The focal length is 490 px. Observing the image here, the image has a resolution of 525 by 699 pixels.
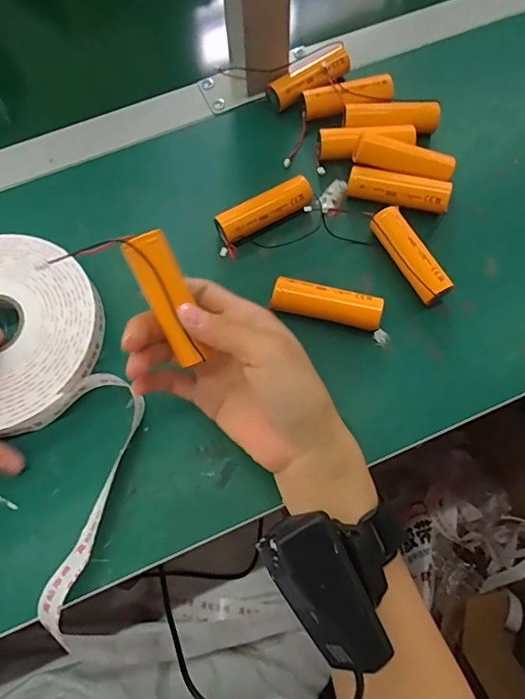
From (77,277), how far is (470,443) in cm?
73.2

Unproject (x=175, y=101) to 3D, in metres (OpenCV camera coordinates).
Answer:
(-0.071, -0.203, 0.404)

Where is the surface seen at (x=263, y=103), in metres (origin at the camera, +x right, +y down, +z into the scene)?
(0.001, -0.201, 0.404)

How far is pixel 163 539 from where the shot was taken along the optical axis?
0.958 ft

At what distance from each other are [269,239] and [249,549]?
0.270 meters

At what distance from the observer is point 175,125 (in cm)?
39.8

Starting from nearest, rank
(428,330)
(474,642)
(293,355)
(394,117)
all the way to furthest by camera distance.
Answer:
(293,355) < (428,330) < (394,117) < (474,642)

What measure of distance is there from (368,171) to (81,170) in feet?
0.727

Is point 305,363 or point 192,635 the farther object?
point 192,635

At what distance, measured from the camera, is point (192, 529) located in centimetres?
29.3

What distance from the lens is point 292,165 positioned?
0.382 metres

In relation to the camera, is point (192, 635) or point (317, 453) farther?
point (192, 635)

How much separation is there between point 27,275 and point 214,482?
18.6cm

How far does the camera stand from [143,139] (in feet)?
1.297

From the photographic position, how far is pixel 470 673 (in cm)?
64.7

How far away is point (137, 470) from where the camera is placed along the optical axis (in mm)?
308

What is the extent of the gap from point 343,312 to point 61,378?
0.183 metres

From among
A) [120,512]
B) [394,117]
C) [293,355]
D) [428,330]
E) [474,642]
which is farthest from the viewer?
[474,642]

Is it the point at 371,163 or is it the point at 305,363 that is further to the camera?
the point at 371,163

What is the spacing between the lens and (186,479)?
0.304m

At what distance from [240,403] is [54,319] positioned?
0.458ft

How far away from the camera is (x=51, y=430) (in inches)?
12.41

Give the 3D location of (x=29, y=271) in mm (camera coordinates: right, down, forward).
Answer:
(-157, -53, 332)
